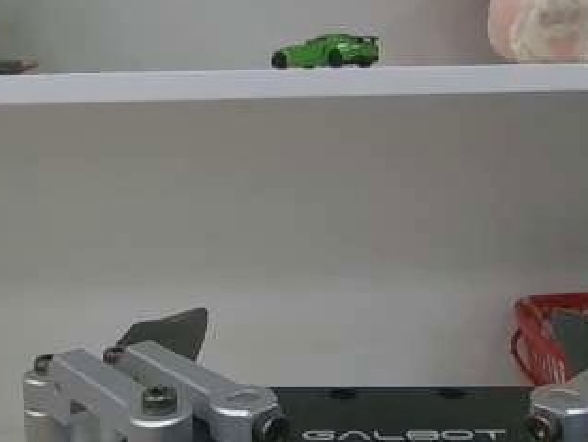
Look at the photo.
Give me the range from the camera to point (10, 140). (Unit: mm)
716
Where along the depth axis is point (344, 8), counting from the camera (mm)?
694
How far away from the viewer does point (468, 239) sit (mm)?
742
